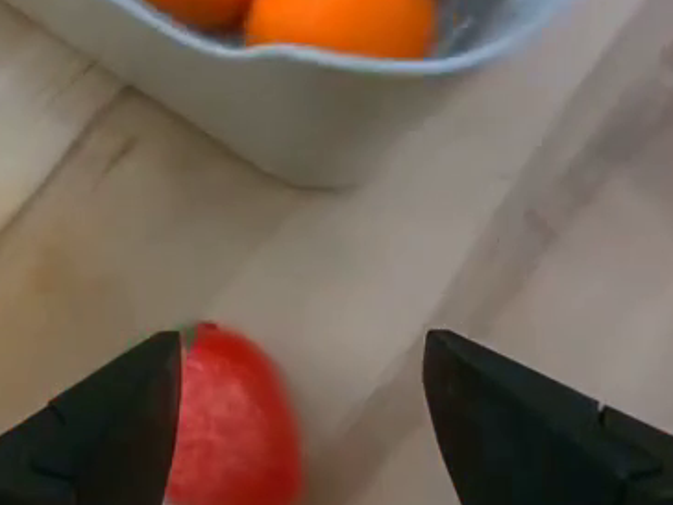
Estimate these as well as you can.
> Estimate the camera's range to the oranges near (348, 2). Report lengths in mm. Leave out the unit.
124
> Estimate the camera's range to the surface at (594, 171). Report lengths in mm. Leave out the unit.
167
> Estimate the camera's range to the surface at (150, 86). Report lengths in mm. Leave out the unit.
142
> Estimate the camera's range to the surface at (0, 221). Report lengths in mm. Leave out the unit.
143
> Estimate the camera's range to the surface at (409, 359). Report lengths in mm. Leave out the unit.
151
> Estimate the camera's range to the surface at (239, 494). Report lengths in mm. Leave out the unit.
123
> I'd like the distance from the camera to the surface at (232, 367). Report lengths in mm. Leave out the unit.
126
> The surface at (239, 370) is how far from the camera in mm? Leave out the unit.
126
